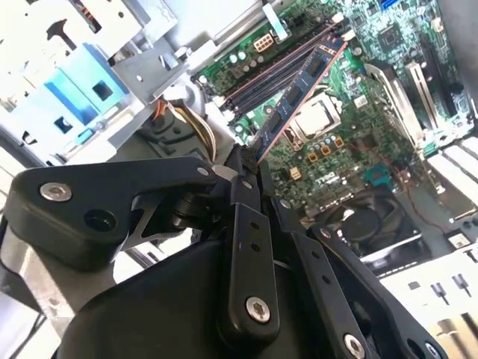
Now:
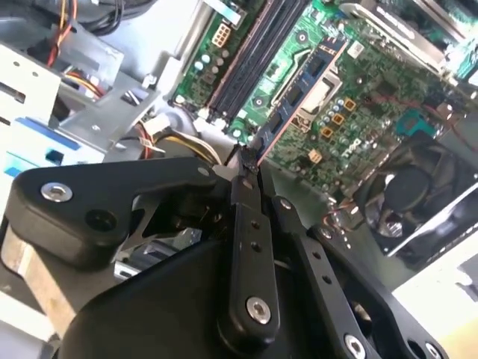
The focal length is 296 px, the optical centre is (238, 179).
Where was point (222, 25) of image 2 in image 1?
[268, 35]
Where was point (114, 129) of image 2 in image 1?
[152, 86]
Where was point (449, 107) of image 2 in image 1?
[408, 174]
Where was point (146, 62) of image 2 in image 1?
[185, 34]
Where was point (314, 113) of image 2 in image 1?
[309, 137]
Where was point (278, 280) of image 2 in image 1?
on the gripper
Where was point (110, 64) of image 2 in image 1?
[160, 25]
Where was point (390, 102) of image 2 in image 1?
[368, 152]
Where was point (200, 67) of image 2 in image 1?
[233, 61]
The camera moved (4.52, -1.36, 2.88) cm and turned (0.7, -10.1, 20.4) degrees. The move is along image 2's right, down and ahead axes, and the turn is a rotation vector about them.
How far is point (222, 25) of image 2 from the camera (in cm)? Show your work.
In image 1: (268, 35)
Lens distortion: small
Without the rotation = (268, 35) rotated by (-0.7, 10.1, -20.4) degrees = (268, 26)
Parallax in x = 268 - 222 = 46 px
Pixels from centre = 268 - 238 = 30 px
Depth = (focal length · move right - pixels from centre · move ahead) / parallax = (296 · 4.52 - 30 · 2.88) / 46 = (1337.92 - 86.4) / 46 = 1251.52 / 46 = 27.2 cm
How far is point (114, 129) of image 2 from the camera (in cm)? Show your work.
In image 1: (152, 86)
Lens distortion: small
Without the rotation = (152, 86) rotated by (-0.7, 10.1, -20.4) degrees = (181, 119)
Parallax in x = 181 - 114 = 67 px
Pixels from centre = 181 - 238 = -57 px
Depth = (focal length · move right - pixels from centre · move ahead) / parallax = (296 · 4.52 - (-57) · 2.88) / 67 = (1337.92 - (-164.16)) / 67 = 1502.08 / 67 = 22.4 cm
